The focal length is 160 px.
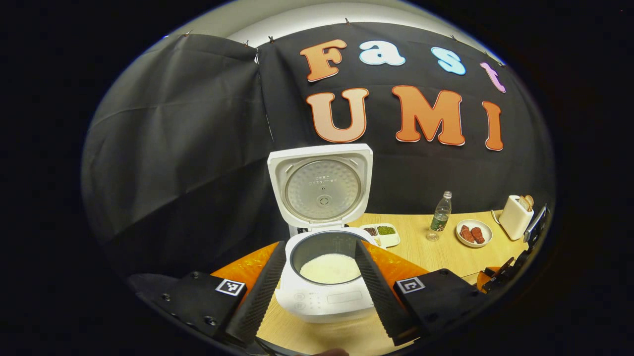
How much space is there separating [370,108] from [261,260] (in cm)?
78.5

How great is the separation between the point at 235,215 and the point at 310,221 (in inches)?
19.03

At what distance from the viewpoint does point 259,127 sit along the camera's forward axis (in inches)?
35.64

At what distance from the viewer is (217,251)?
0.58 metres

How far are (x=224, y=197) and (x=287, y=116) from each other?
667mm

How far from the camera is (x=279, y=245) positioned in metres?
0.14

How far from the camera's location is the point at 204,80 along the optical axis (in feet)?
1.59

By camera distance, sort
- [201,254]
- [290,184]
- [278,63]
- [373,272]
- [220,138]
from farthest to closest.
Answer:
[278,63] > [220,138] > [201,254] > [290,184] > [373,272]

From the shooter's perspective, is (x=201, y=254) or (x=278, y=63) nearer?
(x=201, y=254)

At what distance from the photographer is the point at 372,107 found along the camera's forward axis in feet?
2.17

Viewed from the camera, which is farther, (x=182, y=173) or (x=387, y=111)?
(x=387, y=111)

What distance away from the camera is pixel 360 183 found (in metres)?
0.40

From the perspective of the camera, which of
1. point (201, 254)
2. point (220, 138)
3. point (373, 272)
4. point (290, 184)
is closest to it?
point (373, 272)

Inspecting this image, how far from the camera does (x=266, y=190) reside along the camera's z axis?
99.0 centimetres

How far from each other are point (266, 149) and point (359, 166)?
0.78 m

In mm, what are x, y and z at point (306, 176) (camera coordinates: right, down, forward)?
(-26, -4, 391)

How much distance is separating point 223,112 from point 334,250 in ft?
2.78

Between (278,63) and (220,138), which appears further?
(278,63)

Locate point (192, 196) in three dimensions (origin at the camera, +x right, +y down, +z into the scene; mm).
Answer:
(-495, 80, 485)

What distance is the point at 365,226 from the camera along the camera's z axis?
0.61 metres

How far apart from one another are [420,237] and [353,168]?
0.47 metres

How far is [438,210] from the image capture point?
44.7 cm

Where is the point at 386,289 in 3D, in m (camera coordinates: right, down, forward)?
(0.041, 0.074, 0.064)
